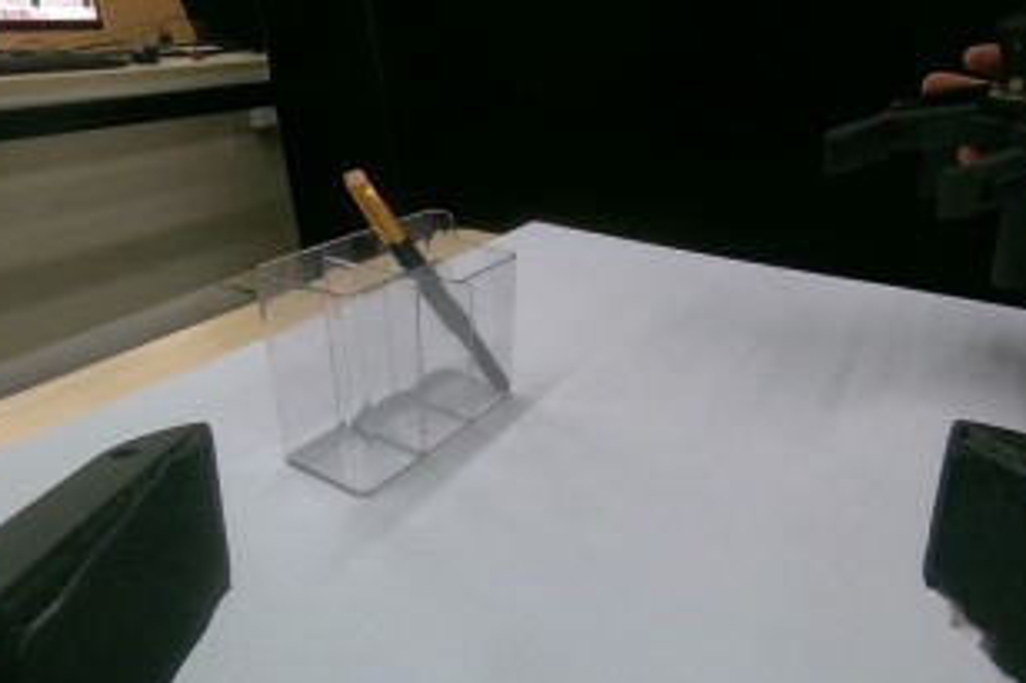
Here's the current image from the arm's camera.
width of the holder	0.13 m
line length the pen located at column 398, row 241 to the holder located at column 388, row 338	0.08 m
